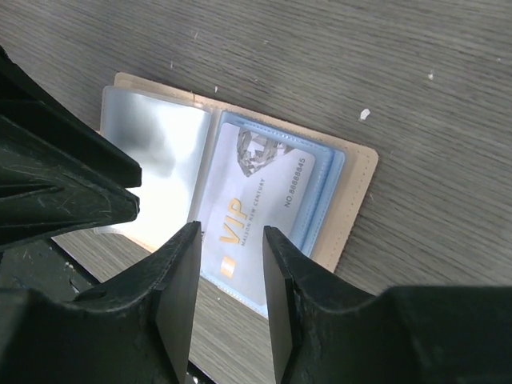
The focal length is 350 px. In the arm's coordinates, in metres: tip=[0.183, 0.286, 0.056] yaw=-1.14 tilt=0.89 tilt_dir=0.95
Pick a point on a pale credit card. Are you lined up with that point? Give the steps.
Pale credit card: pixel (260, 168)
Spot straight below the gripper: (264, 218)
Gap right in the image ≈ -0.003 m
Gap up in the image ≈ 0.025 m
Image right, in the arm's axes = (cos(yaw), sin(yaw)) = (cos(-1.14), sin(-1.14)) = (0.418, -0.909)
Image up, in the arm's axes = (-sin(yaw), cos(yaw)) = (0.909, 0.418)
Move = gap right × image right + gap up × image up = -0.003 × (0.418, -0.909) + 0.025 × (0.909, 0.418) = (0.021, 0.013) m
New position = tip + move = (0.183, 0.286) + (0.021, 0.013) = (0.204, 0.299) m
Distance to move = √(0.021² + 0.013²) = 0.025 m
Lined up (within 0.02 m)? 0.025 ≥ 0.02, so no
